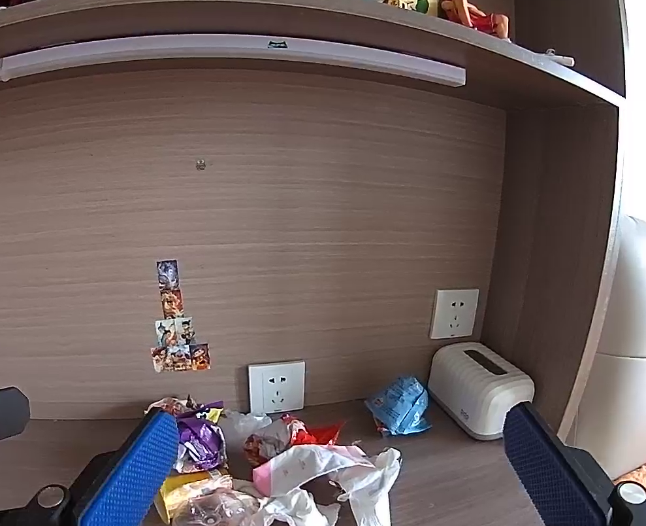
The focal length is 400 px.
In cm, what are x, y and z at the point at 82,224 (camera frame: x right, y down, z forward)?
(-32.0, -5.8, 46.7)

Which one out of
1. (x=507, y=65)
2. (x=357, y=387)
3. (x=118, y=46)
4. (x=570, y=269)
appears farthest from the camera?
(x=357, y=387)

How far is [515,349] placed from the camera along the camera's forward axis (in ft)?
1.95

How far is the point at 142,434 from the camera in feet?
0.29

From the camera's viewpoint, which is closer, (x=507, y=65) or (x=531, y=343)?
(x=507, y=65)

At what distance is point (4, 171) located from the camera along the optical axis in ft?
1.36

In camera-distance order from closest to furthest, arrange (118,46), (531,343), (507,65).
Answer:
(118,46) → (507,65) → (531,343)

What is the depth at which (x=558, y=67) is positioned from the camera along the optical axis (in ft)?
1.13

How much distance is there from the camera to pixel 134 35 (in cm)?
30.5

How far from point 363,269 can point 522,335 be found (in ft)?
0.91

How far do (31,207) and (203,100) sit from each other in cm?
27.6

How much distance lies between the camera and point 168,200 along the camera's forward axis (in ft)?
1.62

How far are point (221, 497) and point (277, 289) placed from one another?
0.959 ft

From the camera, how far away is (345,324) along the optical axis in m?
0.60

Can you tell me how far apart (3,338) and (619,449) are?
45.14 inches

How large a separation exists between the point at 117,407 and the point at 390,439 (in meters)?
0.42

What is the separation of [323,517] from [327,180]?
0.42 metres

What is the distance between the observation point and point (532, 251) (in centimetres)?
56.4

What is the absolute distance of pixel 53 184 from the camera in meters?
0.44

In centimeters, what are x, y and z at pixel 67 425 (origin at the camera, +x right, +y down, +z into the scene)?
(-40.4, 24.1, 49.8)

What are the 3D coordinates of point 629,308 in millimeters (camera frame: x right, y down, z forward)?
(581, 72, 597)

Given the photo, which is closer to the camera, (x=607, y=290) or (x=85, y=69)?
(x=85, y=69)
